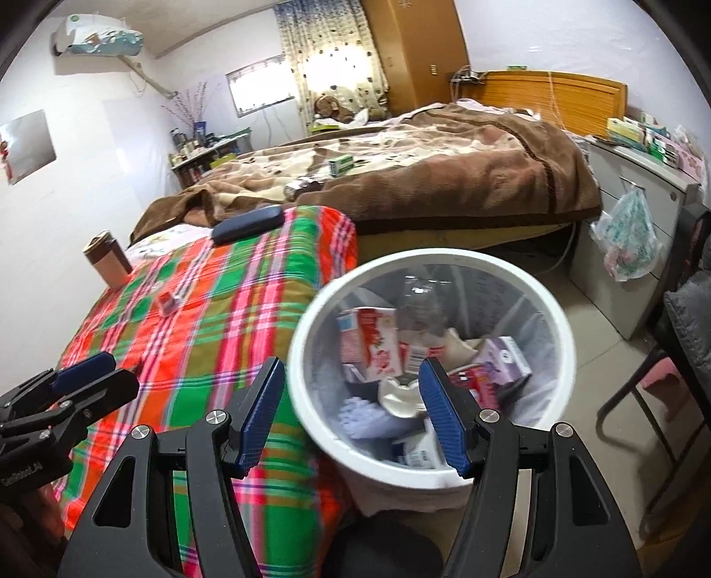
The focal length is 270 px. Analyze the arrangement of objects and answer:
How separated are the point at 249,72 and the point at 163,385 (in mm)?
2911

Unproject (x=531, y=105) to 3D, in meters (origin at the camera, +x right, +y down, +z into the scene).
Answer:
(0.984, -1.017, 0.951)

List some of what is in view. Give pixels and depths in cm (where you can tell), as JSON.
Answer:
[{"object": "purple carton", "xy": [507, 356], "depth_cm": 22.0}, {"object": "clear plastic bottle", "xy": [420, 311]}, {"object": "pink-and-white carton", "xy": [369, 345], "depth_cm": 25.3}, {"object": "white trash bin", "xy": [565, 369], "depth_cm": 14.7}, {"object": "plastic bag", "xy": [629, 236]}, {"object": "grey cabinet", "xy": [622, 285]}]

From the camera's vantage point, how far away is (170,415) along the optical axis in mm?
197

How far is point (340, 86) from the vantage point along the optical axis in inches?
81.78

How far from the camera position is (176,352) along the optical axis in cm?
26.3

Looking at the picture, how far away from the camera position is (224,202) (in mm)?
859

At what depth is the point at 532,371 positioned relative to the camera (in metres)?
0.205

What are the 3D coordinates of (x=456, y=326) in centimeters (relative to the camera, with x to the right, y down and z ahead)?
(13.6, 3.9, 32.5)

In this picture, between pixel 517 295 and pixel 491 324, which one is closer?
pixel 517 295

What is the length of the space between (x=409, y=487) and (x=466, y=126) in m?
1.403

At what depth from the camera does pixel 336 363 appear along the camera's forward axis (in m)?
0.260

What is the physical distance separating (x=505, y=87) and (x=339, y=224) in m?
1.579

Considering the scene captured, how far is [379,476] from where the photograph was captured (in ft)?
0.440

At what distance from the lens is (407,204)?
24.99 inches

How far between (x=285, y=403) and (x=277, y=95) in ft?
9.365

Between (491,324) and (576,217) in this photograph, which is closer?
(491,324)

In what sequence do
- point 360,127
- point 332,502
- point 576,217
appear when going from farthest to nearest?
point 360,127 → point 576,217 → point 332,502
